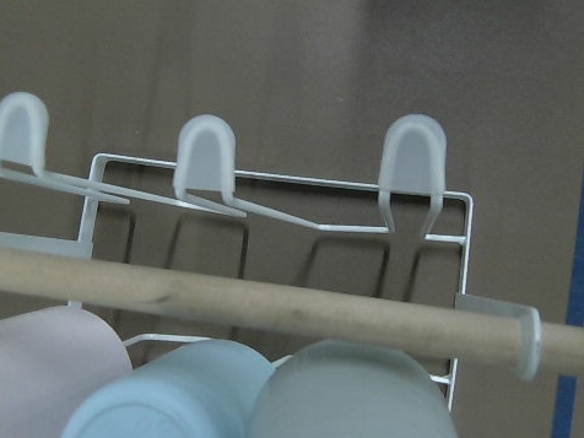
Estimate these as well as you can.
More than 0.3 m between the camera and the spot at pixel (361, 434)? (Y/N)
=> N
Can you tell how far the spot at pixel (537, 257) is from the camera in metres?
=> 0.318
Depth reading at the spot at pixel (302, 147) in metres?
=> 0.346
